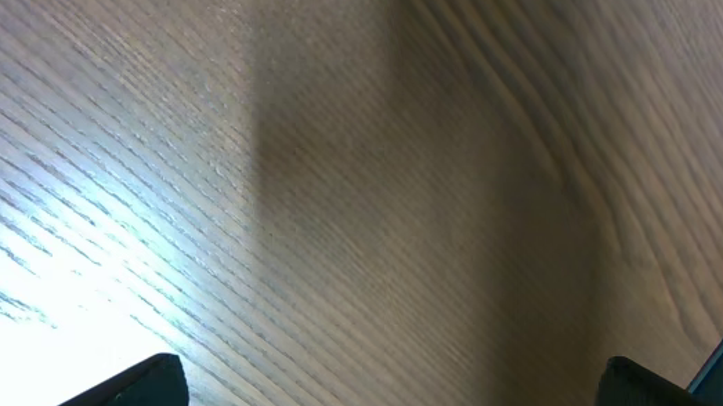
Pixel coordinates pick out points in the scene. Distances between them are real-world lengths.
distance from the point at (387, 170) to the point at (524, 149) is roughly 7.2 cm
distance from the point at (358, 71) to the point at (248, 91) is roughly 4.7 cm
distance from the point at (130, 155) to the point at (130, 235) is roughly 3.2 cm
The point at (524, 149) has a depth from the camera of 22.0 cm.
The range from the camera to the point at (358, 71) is 19.5 cm.
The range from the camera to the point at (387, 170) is 20.4 cm.
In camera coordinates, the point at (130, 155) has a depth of 17.9 cm.
